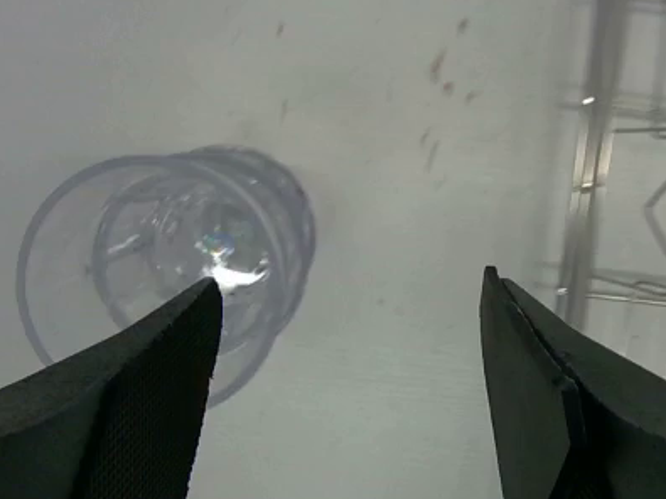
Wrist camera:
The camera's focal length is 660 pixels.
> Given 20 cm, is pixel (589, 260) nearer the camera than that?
no
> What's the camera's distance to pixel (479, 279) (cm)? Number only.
39.2
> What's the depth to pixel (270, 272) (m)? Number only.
0.398
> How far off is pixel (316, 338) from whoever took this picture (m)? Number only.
0.402
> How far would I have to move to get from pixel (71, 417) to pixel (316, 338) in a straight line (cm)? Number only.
32.4
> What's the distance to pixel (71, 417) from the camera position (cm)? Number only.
8.0
